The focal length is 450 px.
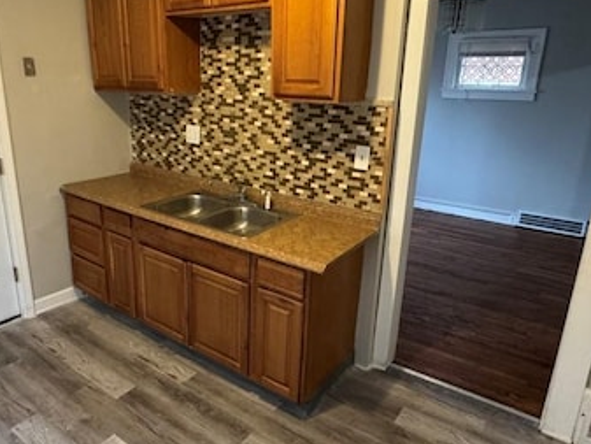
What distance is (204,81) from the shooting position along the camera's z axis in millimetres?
2799

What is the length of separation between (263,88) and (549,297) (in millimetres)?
2758

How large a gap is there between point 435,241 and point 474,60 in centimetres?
220

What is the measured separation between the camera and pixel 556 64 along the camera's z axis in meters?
4.93

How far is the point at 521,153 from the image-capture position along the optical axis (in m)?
5.31

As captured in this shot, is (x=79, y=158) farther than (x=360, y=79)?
Yes

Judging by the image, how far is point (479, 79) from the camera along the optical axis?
5.42 metres

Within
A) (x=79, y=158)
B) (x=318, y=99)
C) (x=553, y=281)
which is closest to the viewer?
(x=318, y=99)

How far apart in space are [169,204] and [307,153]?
0.91 meters

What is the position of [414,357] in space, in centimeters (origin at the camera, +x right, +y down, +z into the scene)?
(69, 80, 281)

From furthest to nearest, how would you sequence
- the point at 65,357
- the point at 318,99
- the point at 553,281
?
the point at 553,281 > the point at 65,357 > the point at 318,99

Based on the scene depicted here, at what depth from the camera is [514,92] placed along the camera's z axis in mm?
5184

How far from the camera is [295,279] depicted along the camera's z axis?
2.01 meters

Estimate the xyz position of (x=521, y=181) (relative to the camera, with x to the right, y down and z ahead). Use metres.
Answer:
(2.48, -0.46, 5.38)

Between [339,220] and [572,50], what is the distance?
3.84 m

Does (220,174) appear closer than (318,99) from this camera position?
No

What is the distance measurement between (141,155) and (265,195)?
4.02ft

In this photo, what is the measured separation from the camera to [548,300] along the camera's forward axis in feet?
12.1

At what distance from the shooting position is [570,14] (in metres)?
4.76

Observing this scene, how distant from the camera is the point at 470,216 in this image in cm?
580

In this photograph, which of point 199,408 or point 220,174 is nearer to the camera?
point 199,408

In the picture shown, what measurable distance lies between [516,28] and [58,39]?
4.57 m

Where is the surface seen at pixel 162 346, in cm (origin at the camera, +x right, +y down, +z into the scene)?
(-84, 77, 272)
